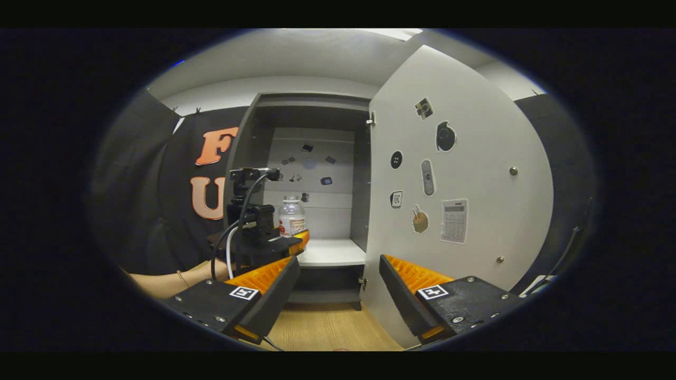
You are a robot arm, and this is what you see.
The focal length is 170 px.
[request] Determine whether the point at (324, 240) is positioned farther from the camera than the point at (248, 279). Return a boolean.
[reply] True
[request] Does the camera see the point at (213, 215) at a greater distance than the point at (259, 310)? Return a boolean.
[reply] True
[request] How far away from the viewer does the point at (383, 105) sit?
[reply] 36.7 centimeters.
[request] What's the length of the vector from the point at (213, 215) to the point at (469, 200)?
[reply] 112.7 centimeters.
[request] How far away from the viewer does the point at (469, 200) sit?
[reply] 13.8 centimeters.
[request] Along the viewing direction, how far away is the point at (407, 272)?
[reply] 10.7 centimeters.
